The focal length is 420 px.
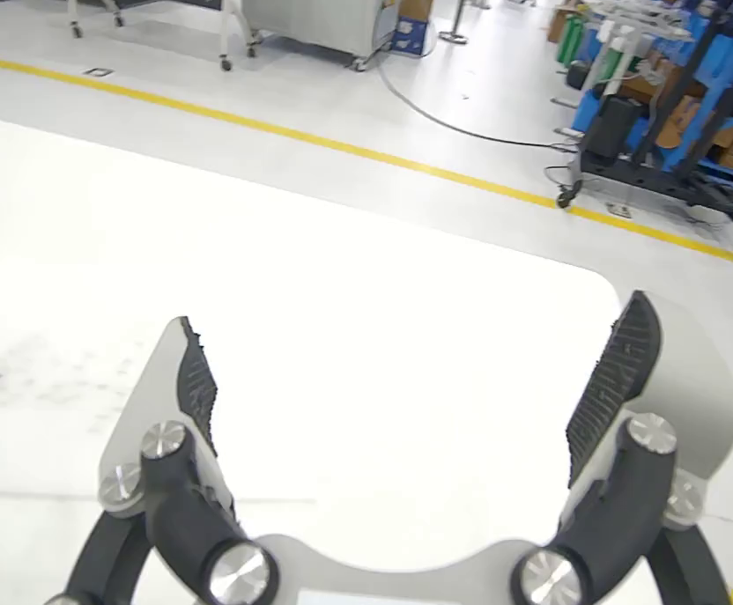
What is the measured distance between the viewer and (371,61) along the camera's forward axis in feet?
10.804

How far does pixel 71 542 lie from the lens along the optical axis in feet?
0.761

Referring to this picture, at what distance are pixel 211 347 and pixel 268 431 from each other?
0.086 metres

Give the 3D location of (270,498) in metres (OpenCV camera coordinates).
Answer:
(-0.059, 0.123, 0.263)

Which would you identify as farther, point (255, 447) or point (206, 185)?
point (206, 185)

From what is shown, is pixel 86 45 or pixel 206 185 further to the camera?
pixel 86 45

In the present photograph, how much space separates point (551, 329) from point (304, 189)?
159.9cm

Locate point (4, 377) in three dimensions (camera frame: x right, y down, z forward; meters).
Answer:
(-0.257, 0.053, 0.291)

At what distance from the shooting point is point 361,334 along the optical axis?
366 mm

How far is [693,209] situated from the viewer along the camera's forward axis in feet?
7.204

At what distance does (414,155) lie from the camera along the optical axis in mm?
2217

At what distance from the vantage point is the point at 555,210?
6.497 ft

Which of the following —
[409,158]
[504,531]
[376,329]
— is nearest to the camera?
[504,531]

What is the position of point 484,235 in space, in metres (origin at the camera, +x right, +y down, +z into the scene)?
(0.520, -0.290, 1.762)

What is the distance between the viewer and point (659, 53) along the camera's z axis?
103.31 inches

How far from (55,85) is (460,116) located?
7.936ft

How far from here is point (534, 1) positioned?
5.673 m

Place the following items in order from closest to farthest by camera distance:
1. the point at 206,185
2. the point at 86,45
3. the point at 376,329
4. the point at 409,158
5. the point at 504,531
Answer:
the point at 504,531
the point at 376,329
the point at 206,185
the point at 409,158
the point at 86,45

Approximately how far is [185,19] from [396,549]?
424.8 cm

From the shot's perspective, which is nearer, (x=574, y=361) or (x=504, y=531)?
(x=504, y=531)

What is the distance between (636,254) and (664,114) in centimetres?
79.7

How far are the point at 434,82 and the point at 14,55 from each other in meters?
2.847

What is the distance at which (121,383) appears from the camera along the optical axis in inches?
11.89
